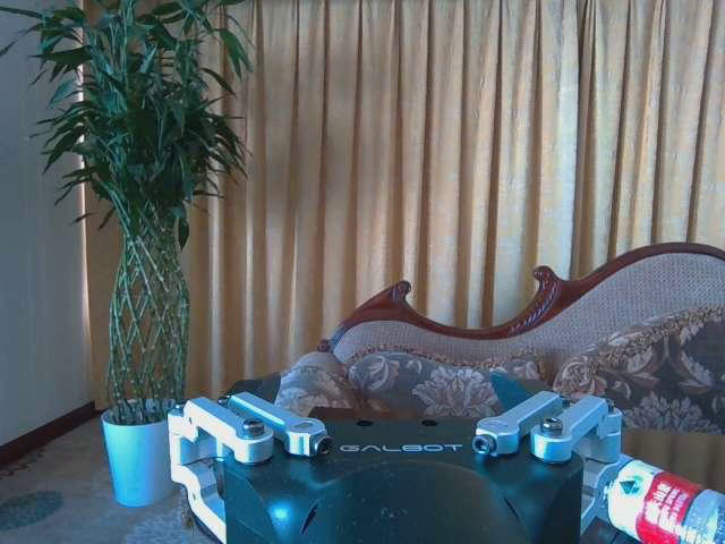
The 3D distance between the spot at pixel (37, 295) and the spot at pixel (43, 359) comes to 0.33 m.
Measured in 3D, the distance from the spot at pixel (545, 151) to the spot at pixel (138, 445) is 2.25 m.
Judging by eye, the spot at pixel (43, 359) is 2.26 m from the camera.
The camera sees the spot at pixel (331, 166) at a depth of 2.36 m.
The spot at pixel (461, 232) appears at a camera distance of 2.31 m.
The distance from the camera to the spot at pixel (545, 151) is 2.23 m.
The spot at pixel (37, 295) is at a depth of 2.21 m.
A straight line from the spot at pixel (420, 286) to the spot at pixel (461, 232) would be 0.35 m long.
